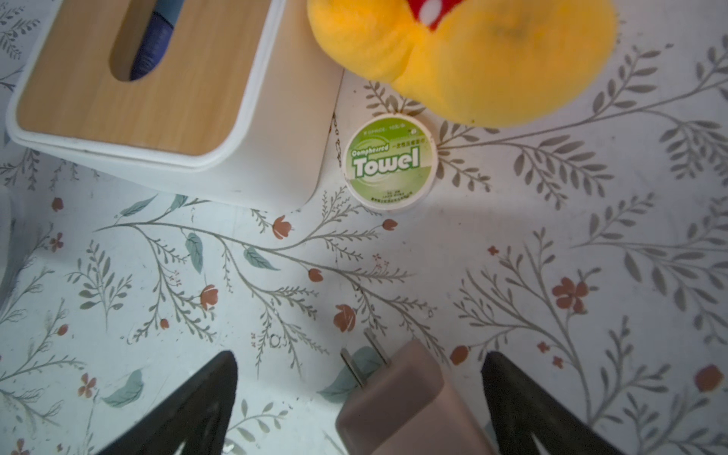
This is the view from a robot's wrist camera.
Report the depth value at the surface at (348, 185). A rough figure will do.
124 millimetres

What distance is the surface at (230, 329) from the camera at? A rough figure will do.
134 millimetres

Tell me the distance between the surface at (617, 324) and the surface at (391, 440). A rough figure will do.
98 millimetres

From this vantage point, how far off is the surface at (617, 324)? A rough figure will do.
101 millimetres

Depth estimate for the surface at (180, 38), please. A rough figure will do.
97 millimetres

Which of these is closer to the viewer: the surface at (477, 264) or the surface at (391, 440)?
the surface at (391, 440)

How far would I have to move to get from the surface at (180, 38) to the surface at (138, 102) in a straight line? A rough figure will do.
28 millimetres

